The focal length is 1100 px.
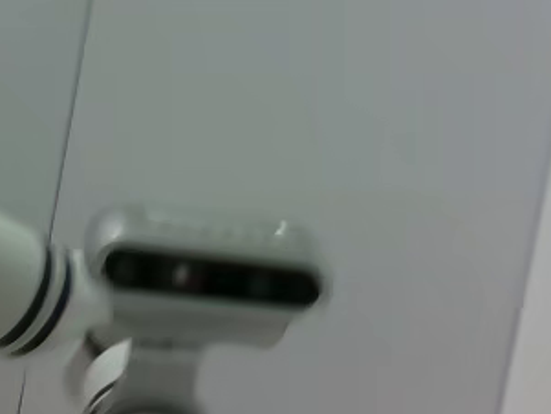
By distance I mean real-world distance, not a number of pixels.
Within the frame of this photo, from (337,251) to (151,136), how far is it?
177 mm

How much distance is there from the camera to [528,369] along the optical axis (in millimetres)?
923

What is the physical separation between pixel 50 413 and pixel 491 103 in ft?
1.401

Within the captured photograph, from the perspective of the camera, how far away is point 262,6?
2.790ft

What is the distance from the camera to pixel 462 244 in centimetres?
91.8

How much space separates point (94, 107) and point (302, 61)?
16.7 cm

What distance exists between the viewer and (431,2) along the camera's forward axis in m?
0.885

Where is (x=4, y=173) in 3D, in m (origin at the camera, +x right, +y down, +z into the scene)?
(-0.203, -0.025, 0.819)

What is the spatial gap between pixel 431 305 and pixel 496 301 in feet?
0.187

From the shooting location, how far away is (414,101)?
2.927ft

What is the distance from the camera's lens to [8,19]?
2.636ft

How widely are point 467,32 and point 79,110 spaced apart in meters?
0.316

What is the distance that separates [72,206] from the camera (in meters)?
0.835

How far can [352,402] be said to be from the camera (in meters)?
0.910

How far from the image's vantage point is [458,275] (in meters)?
0.921

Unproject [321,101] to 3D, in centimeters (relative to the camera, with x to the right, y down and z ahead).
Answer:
(3.6, -8.3, 87.2)

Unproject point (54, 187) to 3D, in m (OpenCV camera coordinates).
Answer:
(-0.168, -0.014, 0.830)

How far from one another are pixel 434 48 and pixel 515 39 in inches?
2.70
